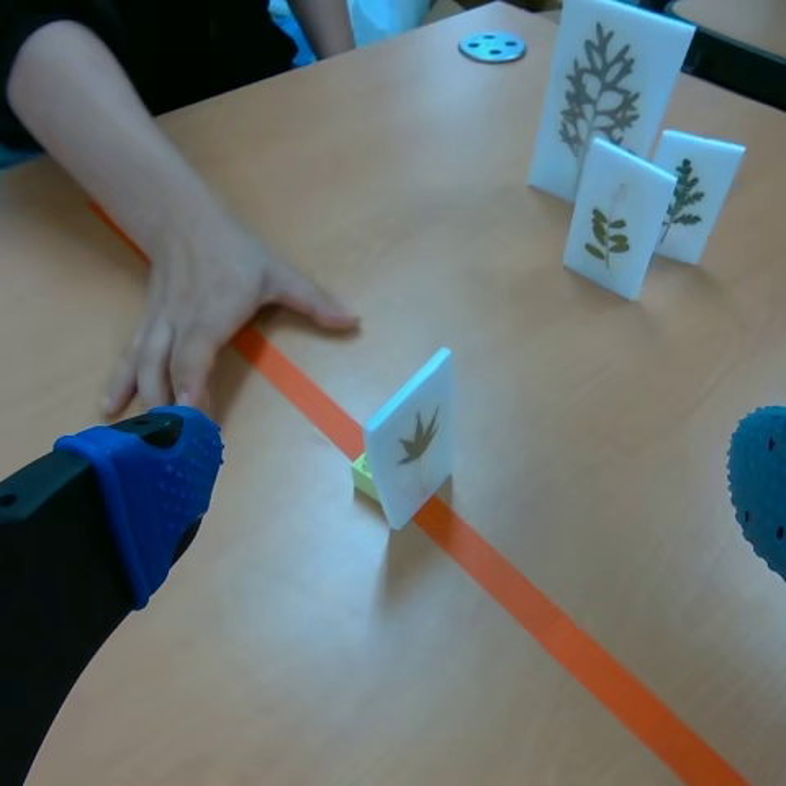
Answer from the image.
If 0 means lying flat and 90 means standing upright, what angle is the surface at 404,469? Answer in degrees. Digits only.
84
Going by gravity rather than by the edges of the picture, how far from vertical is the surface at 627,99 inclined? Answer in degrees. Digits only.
1
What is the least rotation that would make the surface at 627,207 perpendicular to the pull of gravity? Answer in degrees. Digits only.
88
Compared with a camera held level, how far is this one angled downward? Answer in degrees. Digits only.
50
